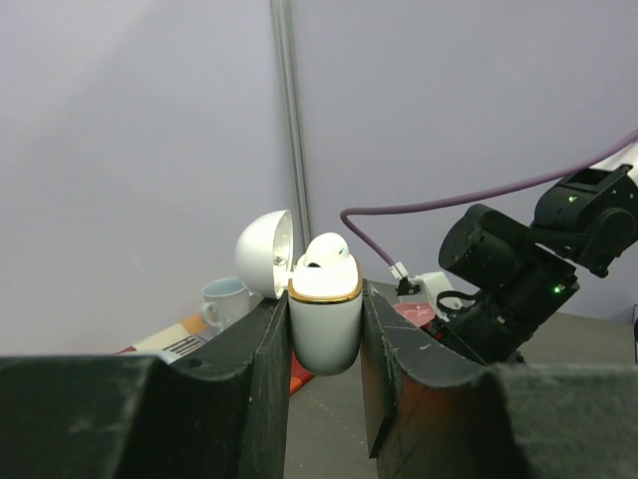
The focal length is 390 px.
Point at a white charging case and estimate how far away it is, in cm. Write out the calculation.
Position in the image: (324, 294)
Endpoints: (261, 216), (357, 353)
Apparent size = sqrt((357 - 261)^2 + (353 - 216)^2) = 167 px
Real size: about 5.2 cm
Distance from the camera = focal length * real size / apparent size = 390 * 5.2 / 167 = 12.1 cm
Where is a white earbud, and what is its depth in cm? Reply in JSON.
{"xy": [329, 248], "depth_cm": 12.5}
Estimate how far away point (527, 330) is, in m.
0.363
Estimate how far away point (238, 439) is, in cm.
5.9
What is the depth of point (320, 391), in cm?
54.7
